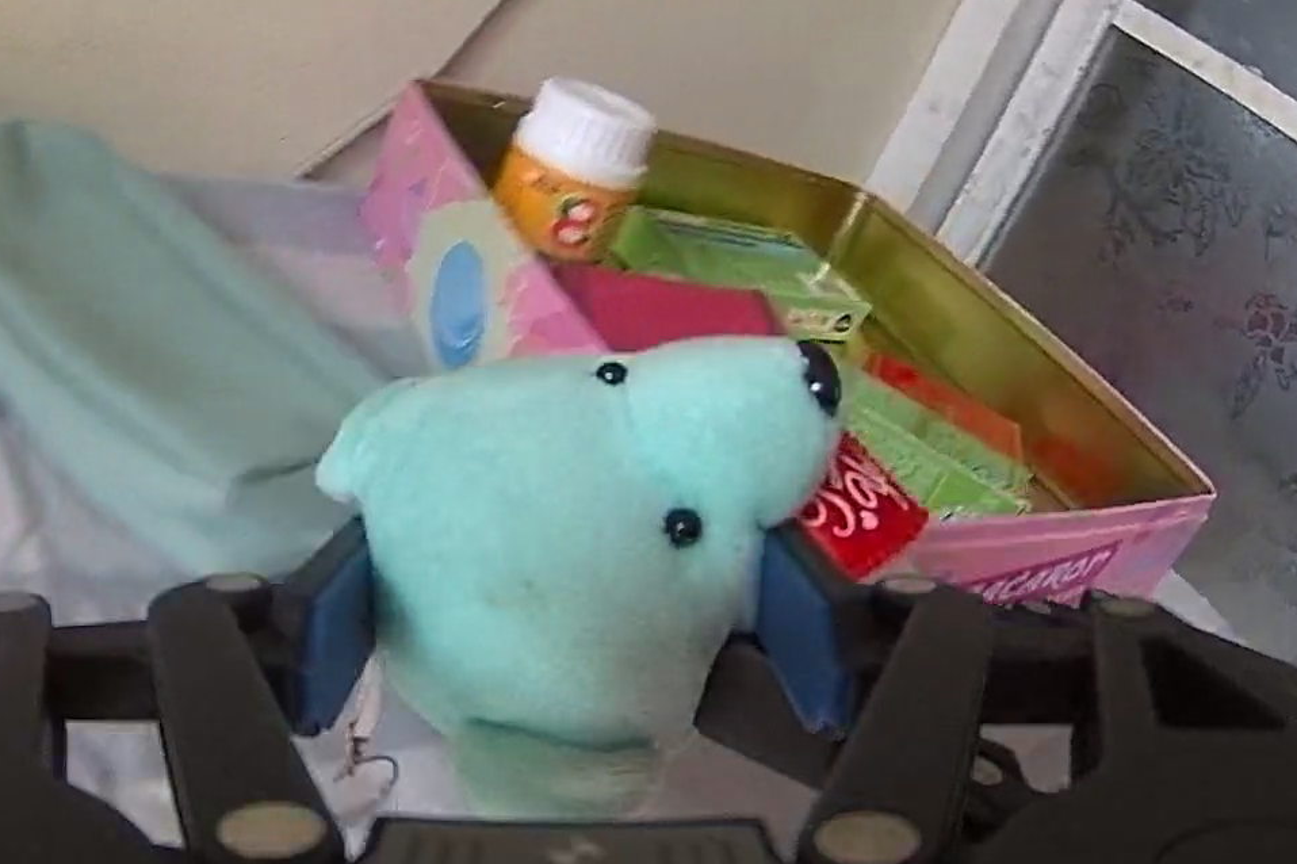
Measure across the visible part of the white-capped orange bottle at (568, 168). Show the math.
True size ≈ 5.1 cm
Edge pixels: (511, 143), (634, 198)
Size in pixels = √((634 − 511)² + (198 − 143)²) = 135 px
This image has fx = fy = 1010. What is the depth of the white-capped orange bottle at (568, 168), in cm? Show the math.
Depth = focal length × true size / size in pixels = 1010 × 5.1 / 135 = 38.2 cm
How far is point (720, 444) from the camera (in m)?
0.13
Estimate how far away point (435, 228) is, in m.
0.40
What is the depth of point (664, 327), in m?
0.37
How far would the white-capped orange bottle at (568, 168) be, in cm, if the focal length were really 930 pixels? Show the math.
Depth = focal length × true size / size in pixels = 930 × 5.1 / 135 = 35.1 cm
